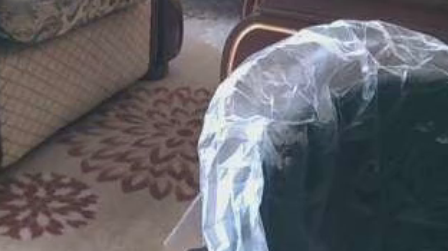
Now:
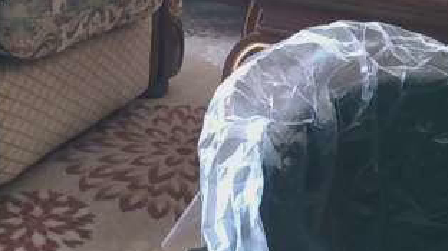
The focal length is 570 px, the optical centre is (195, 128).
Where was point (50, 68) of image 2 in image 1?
[51, 51]
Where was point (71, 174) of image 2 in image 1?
[73, 156]
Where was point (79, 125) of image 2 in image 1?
[81, 108]
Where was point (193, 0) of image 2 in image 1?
out of view
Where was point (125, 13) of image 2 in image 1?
out of view
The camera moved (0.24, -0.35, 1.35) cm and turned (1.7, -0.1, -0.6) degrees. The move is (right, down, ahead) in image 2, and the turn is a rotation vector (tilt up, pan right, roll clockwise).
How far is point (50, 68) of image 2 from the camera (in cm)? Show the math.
In image 1: (51, 51)
Lens distortion: small
With the camera's turn undone = (51, 51) rotated by (-1.7, 0.1, 0.6) degrees = (53, 67)
Shift in x = 53 - 50 = 3 px, too small to triangulate
Depth by eye ≈ 111.2 cm
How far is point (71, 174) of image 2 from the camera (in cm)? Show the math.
In image 1: (73, 156)
Lens distortion: small
With the camera's turn undone = (73, 156) rotated by (-1.7, 0.1, 0.6) degrees = (73, 172)
Shift in x = 73 - 71 = 2 px, too small to triangulate
Depth by eye ≈ 121.5 cm
